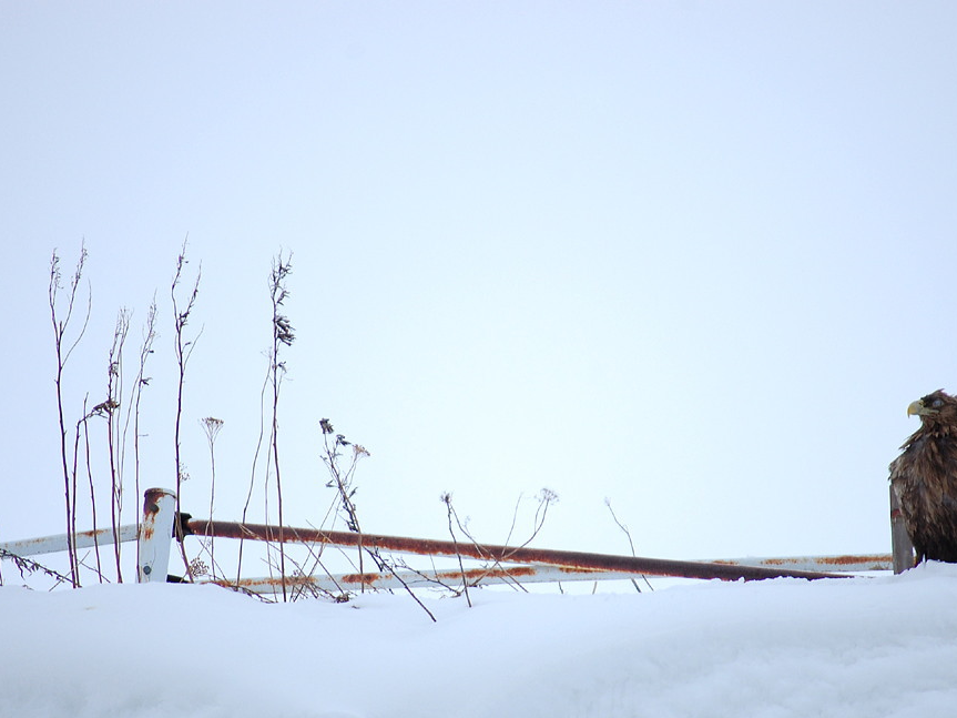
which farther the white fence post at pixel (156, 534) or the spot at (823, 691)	the white fence post at pixel (156, 534)
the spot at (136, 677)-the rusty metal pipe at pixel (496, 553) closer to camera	the spot at (136, 677)
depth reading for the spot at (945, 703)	1.94 meters
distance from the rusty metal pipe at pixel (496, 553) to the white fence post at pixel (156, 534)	1.41 meters
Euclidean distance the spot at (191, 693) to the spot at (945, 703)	1.73 meters
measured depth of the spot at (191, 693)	2.02 meters
